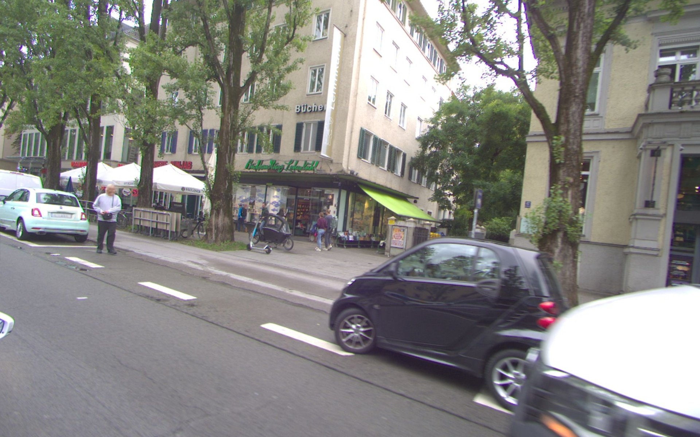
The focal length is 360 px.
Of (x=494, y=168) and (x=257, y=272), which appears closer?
(x=257, y=272)

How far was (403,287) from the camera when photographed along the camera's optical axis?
401 centimetres

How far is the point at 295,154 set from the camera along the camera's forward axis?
20549 mm

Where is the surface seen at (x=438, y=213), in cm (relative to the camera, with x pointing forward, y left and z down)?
(3202, -770, -122)

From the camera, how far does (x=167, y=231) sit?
1467 centimetres

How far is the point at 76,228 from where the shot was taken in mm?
10872

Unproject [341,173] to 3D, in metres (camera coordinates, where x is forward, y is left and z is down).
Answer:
(18.80, 0.51, -2.78)

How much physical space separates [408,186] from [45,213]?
2067 centimetres

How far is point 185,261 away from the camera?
32.0ft

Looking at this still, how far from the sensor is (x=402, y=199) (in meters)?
23.4

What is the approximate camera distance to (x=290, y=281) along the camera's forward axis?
8.47 metres

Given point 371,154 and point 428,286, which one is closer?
point 428,286

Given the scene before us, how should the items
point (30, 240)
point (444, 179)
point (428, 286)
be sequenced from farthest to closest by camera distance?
1. point (444, 179)
2. point (30, 240)
3. point (428, 286)

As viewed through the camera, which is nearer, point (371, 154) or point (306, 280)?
point (306, 280)

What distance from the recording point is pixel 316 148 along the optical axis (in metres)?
19.7

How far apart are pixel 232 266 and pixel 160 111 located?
18.5 feet

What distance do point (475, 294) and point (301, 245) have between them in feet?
45.7

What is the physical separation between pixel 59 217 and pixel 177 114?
4.51 m

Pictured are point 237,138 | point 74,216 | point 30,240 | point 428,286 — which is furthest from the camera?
point 237,138

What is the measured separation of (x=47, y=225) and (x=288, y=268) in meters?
7.00

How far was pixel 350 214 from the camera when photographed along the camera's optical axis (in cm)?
1982

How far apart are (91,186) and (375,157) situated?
1603 cm

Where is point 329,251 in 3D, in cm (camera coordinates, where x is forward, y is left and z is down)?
(1610, 99, 99)
